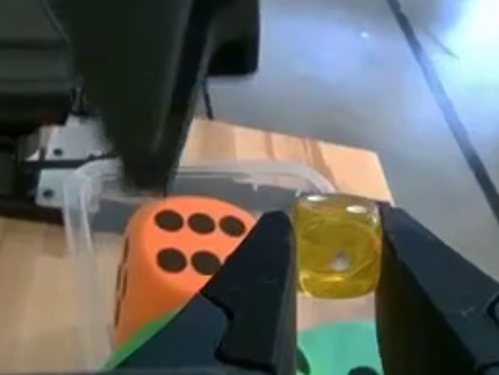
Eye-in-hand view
Width-wise, the tiny translucent yellow die comes in at 0.012 metres.
